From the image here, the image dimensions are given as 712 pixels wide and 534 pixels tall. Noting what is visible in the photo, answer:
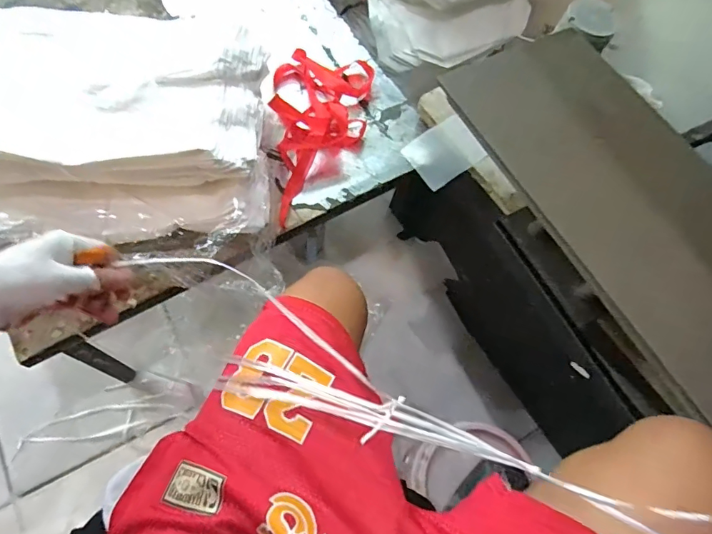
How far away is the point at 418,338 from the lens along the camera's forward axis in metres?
1.094

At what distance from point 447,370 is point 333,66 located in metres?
0.689

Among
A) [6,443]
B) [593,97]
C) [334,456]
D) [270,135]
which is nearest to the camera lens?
[334,456]

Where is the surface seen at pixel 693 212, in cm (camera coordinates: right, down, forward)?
(45.8, -7.5, 66.1)

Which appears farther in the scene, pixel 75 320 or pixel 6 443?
pixel 6 443

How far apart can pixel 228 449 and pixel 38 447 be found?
0.756m

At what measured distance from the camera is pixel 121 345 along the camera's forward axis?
96.8cm

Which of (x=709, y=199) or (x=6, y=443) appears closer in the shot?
(x=709, y=199)

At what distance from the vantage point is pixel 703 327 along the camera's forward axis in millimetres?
646

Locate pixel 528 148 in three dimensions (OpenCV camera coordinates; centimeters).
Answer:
(26.8, -18.7, 74.4)

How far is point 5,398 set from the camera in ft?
3.040

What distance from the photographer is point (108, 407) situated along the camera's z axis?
95.6 centimetres

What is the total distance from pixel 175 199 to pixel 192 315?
1.452 ft

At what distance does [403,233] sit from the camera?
1.050 m

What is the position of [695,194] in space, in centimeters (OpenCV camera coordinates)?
(46.3, -9.9, 66.3)

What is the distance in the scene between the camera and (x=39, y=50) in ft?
2.319

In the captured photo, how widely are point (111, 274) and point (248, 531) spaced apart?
0.259 m

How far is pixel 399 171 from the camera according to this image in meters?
0.808

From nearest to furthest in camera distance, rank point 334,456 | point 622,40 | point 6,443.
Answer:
1. point 334,456
2. point 6,443
3. point 622,40

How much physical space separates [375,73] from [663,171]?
50.2 cm

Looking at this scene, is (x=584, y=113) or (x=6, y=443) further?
(x=6, y=443)

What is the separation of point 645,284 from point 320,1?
795mm

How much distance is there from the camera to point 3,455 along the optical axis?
2.944 ft
